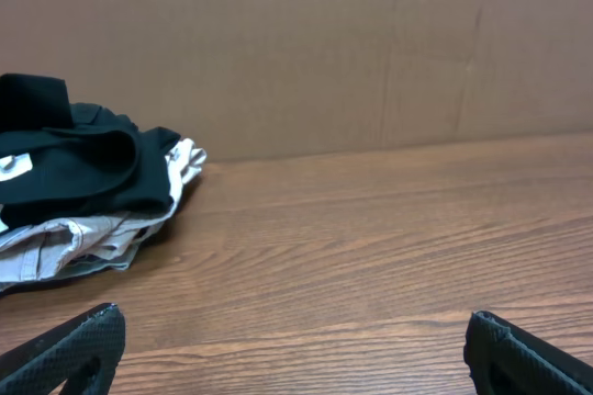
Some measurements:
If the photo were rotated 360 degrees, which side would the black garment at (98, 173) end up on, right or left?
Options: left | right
left
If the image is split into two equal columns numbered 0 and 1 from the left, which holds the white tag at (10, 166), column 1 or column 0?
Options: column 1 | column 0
column 0
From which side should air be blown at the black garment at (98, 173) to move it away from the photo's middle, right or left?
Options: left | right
right
